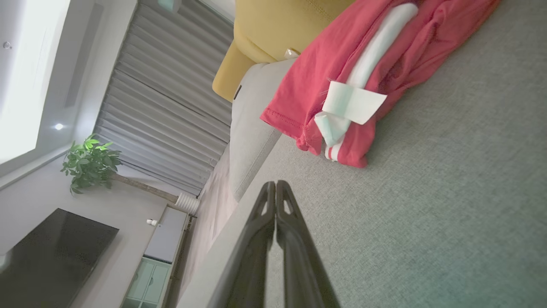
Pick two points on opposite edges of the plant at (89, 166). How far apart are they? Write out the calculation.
Actual size ≈ 75.1 cm
Edge pixels: (79, 193), (99, 144)
Size in pixels = √((99 - 79)² + (193 - 144)²) = 53 px
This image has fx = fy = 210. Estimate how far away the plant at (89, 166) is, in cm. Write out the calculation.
Depth = focal length · actual size / size in pixels = 210 · 75.1 / 53 = 297.6 cm
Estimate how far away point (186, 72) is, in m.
3.329
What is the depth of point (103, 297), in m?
2.031
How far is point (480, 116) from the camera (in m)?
0.128
